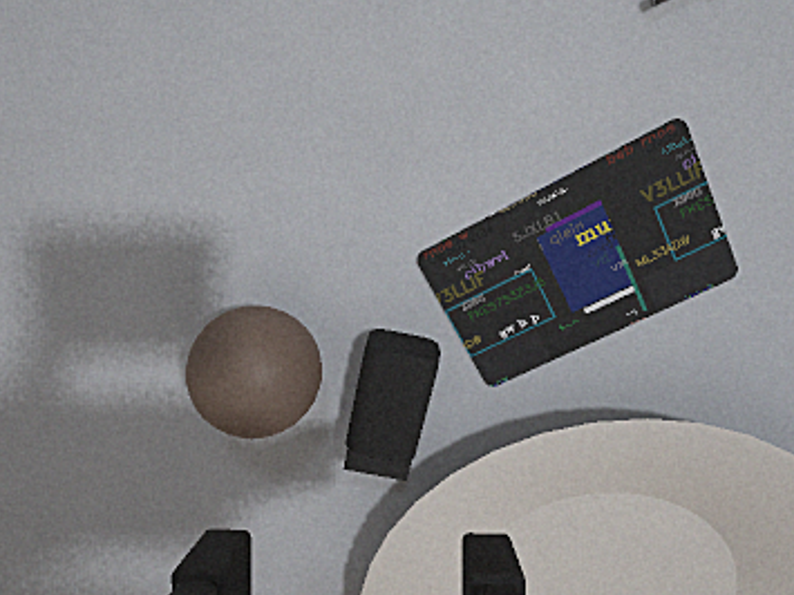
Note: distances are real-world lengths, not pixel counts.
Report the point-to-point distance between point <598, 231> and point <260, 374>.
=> 0.107 m
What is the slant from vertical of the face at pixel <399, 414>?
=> 90 degrees
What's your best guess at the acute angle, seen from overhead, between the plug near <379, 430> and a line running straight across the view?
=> 78 degrees
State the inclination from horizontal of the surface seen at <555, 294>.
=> 0 degrees
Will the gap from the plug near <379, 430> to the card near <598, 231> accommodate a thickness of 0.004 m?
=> yes
